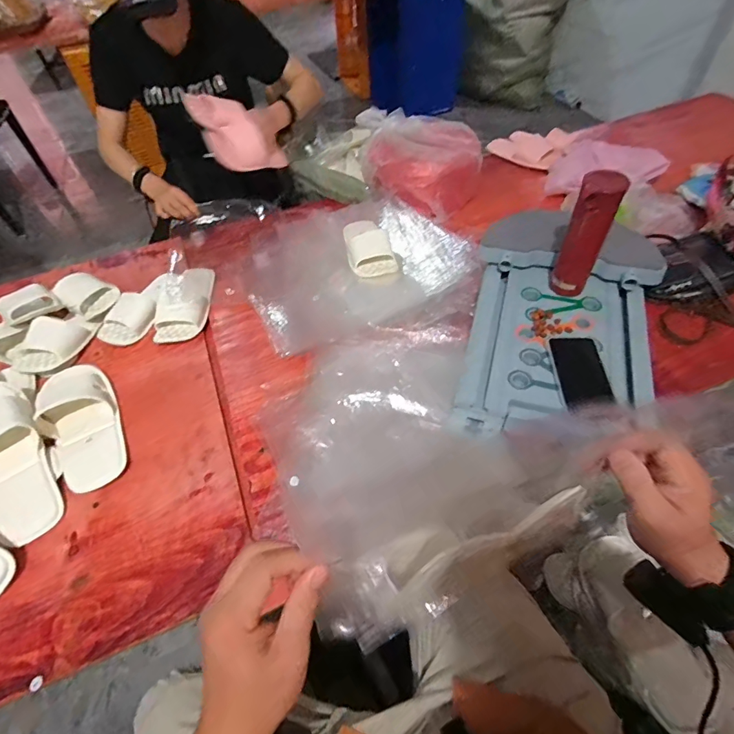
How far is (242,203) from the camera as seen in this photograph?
41.19 inches

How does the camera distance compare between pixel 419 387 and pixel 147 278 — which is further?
pixel 147 278

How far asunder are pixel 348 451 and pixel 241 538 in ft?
0.661

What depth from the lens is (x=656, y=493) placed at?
332mm

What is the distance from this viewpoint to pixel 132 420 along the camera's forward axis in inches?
29.37

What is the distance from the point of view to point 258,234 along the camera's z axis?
1079 mm

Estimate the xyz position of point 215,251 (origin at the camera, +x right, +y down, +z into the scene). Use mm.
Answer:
(-387, -294, 1063)

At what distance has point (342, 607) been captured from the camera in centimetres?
54.4

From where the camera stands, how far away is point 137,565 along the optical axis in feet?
1.980

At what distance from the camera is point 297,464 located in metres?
0.658

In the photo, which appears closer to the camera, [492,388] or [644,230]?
[492,388]

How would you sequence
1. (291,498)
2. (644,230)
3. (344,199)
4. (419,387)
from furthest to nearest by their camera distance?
(344,199) → (644,230) → (419,387) → (291,498)

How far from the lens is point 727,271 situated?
859 mm

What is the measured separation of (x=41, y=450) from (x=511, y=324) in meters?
0.840

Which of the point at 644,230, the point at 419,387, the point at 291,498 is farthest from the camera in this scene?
the point at 644,230

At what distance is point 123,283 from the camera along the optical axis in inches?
41.96

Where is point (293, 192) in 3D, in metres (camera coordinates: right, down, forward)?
(-0.245, -0.578, 1.378)

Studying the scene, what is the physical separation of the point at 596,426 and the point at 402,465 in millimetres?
293

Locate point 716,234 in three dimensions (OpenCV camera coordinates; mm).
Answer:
(736, -279, 878)

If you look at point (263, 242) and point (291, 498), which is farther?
point (263, 242)

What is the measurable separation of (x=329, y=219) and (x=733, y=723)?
1.193m

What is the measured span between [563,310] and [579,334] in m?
0.064

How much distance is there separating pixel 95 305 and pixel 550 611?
3.628ft
